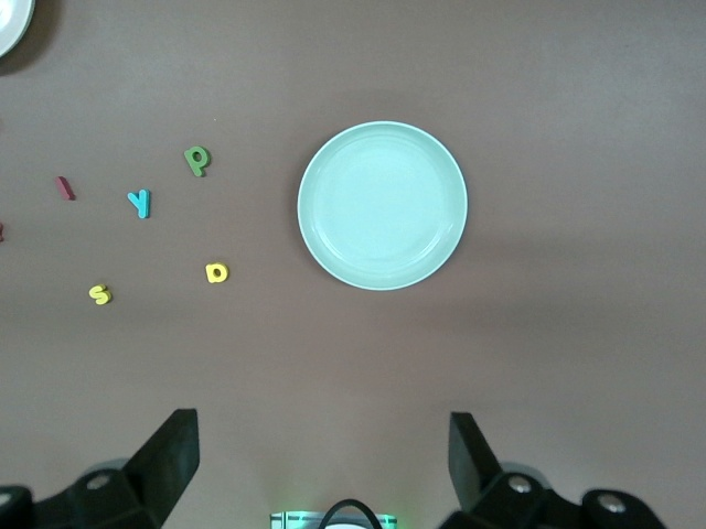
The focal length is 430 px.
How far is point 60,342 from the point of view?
22.48 inches

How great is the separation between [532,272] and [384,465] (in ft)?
1.17

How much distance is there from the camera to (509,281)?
552 millimetres

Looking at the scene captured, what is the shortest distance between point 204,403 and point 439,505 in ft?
1.28

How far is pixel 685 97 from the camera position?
490mm

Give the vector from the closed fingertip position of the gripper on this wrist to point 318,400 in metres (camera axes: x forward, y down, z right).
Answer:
(0.438, 0.130, -0.042)

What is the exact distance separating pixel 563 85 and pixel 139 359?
2.091 feet

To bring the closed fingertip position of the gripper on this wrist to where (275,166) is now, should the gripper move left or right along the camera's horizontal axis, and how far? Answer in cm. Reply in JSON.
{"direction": "left", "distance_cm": 8.5}

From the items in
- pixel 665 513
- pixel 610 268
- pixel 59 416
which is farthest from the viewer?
pixel 665 513

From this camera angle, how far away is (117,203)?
1.699 feet

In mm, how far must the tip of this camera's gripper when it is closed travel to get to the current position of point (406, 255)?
385

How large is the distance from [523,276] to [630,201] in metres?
0.16

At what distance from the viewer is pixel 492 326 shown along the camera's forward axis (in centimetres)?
57.0

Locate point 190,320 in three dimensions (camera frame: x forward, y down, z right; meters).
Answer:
(0.564, 0.072, -0.219)

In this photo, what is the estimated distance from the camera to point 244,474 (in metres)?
0.64

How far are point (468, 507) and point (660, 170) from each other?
1.813ft

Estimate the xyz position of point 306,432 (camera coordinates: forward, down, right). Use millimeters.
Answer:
(618, 242, -72)

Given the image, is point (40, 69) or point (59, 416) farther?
point (59, 416)

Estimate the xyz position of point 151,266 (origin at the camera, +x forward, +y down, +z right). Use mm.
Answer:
(542, 0, -260)

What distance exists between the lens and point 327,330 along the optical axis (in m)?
0.57

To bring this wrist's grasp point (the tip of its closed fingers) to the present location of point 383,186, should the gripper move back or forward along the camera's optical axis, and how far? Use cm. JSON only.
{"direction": "forward", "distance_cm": 34.7}

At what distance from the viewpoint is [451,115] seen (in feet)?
1.62

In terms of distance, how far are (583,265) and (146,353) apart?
23.27 inches

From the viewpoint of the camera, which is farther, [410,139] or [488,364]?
[488,364]

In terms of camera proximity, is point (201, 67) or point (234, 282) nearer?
point (201, 67)

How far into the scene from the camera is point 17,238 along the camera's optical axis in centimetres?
52.9

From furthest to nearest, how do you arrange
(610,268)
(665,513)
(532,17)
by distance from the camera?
(665,513)
(610,268)
(532,17)
